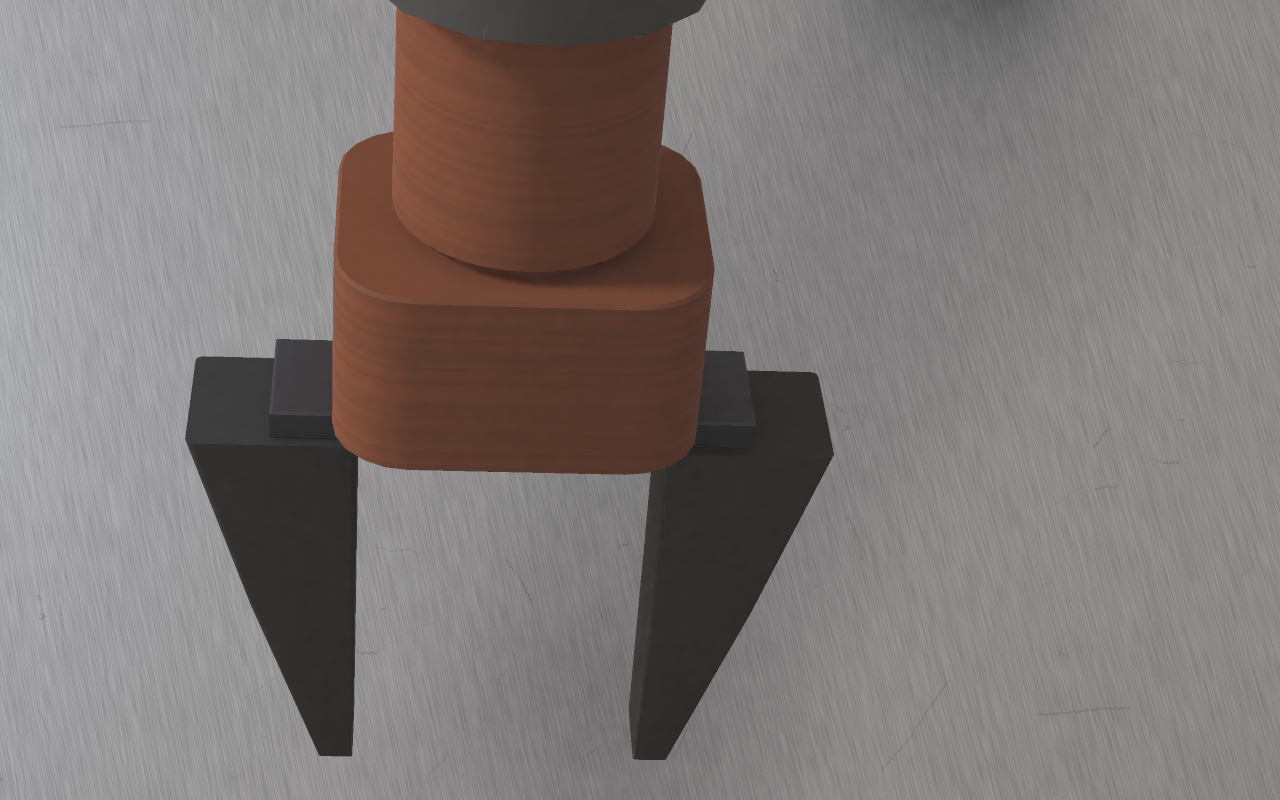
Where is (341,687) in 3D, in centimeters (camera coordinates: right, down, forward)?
(-5.8, 5.6, 49.6)

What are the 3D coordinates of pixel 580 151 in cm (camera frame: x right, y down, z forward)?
(-1.0, -4.0, 41.3)

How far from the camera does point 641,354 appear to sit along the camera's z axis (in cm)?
43.0

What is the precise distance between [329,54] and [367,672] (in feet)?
0.70

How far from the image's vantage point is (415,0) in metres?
0.39

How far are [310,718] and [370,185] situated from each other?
0.375 ft

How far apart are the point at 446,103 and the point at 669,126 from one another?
458 millimetres

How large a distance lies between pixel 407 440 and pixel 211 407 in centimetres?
4.5

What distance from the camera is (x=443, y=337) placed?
1.394ft

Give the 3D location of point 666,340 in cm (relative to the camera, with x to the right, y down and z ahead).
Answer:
(0.4, -1.0, 42.9)

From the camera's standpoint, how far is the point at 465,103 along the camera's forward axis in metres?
0.41

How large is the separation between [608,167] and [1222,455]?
467 millimetres

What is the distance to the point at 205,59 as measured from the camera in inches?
34.30

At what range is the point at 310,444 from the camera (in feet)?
1.49

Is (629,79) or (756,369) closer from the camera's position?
(629,79)

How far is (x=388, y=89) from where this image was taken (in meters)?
0.87

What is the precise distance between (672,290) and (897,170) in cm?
44.3

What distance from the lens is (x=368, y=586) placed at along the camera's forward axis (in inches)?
32.66

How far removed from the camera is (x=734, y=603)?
487 millimetres

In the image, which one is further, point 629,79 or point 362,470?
point 362,470
